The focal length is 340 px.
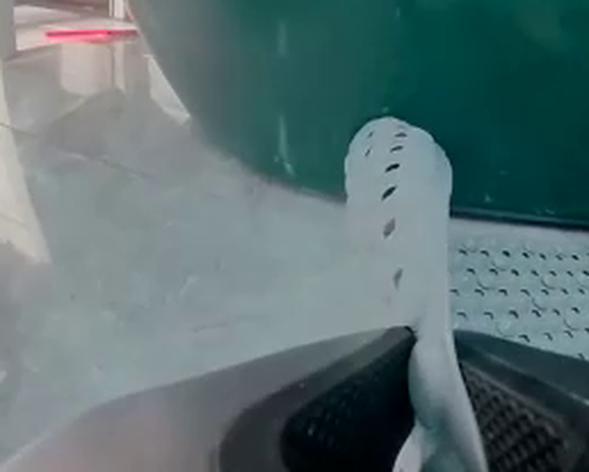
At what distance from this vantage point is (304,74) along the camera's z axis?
28.5cm

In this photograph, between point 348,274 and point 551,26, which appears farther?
point 348,274

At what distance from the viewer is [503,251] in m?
0.352

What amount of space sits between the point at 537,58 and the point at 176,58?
353 mm

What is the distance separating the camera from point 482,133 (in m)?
0.293

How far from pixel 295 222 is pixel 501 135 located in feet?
0.763

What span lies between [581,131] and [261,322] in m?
0.367

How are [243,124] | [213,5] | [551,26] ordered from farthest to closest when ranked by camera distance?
[243,124] > [213,5] > [551,26]

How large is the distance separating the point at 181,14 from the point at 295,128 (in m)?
0.152

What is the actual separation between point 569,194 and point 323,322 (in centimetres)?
34.7

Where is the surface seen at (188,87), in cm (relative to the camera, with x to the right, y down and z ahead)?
(-12.3, -15.5, 36.8)

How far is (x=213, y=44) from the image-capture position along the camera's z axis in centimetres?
29.8

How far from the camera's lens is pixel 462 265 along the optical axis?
337 mm

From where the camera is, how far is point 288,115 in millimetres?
325

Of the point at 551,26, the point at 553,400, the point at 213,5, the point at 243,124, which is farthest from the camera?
the point at 243,124

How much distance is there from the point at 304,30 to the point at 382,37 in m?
0.064

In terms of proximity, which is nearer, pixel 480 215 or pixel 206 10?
pixel 206 10

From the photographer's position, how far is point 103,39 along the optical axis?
29.01 inches

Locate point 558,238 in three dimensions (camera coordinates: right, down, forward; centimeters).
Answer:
(34.0, 1.8, 37.0)

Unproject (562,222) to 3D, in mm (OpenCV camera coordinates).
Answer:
(367, -4, 387)

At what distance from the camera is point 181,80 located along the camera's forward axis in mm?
364

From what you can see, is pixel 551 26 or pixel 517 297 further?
pixel 517 297

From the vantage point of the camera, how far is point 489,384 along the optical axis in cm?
7.4
